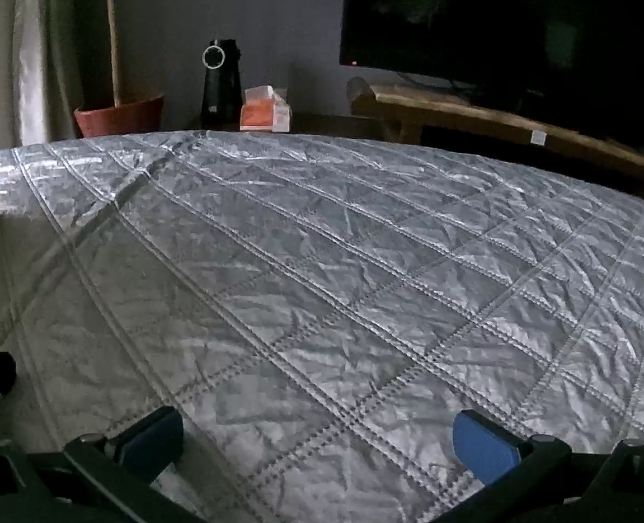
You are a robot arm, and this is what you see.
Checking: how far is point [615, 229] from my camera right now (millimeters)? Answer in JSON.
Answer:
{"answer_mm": 374}
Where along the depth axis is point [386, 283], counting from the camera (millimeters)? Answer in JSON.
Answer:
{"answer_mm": 245}
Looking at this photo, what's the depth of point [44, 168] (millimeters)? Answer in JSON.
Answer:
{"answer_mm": 427}
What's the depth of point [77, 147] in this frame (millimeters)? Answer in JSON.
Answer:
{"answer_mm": 489}
